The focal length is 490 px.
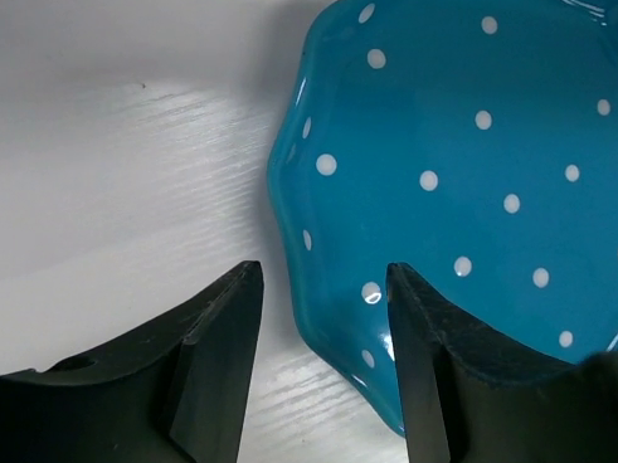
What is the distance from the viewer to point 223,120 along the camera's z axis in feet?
0.563

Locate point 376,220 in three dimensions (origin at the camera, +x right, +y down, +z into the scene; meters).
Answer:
(0.024, -0.004, 0.176)

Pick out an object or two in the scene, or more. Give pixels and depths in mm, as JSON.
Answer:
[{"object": "blue plate", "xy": [507, 155], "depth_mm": 190}]

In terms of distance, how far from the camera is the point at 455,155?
0.184 metres

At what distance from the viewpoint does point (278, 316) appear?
0.179 meters

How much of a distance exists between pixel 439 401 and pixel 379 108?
127mm

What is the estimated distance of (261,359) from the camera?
0.583ft

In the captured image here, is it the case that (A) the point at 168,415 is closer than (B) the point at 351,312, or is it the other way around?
(A) the point at 168,415

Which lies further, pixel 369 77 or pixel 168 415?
pixel 369 77

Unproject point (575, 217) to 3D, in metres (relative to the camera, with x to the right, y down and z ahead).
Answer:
(0.112, -0.006, 0.198)

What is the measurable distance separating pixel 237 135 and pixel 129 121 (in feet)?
0.116

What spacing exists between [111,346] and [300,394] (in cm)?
10.6

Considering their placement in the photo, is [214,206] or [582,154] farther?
[582,154]

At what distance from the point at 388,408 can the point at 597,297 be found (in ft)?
0.348

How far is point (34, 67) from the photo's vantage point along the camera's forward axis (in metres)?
0.157

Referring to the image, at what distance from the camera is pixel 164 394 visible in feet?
0.240

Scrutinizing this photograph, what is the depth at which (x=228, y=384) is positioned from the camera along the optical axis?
0.359ft

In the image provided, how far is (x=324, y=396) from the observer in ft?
0.604
